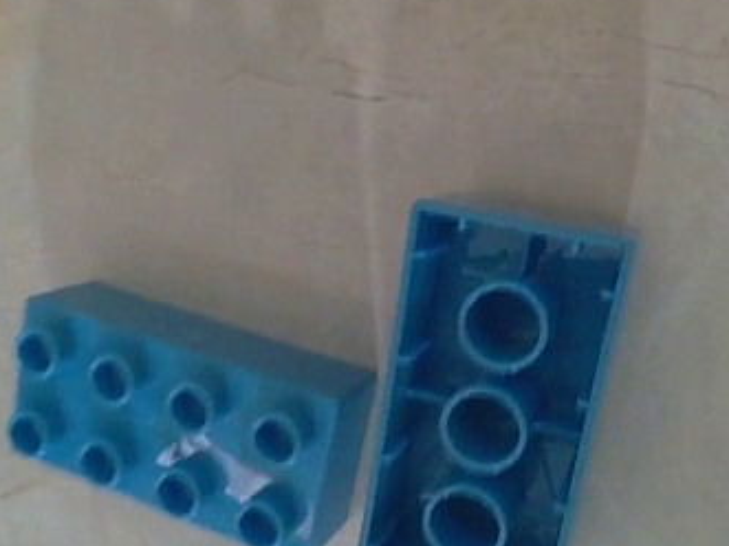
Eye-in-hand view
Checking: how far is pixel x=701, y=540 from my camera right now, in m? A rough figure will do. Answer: 0.14m.
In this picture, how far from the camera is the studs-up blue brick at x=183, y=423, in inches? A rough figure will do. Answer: 6in.
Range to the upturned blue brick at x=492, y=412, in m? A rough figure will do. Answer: 0.13m.
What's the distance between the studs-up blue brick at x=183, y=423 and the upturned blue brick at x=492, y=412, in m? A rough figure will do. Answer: 0.05m.
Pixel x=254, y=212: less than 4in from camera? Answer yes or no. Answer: No.
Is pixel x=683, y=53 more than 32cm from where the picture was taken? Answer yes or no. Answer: No.
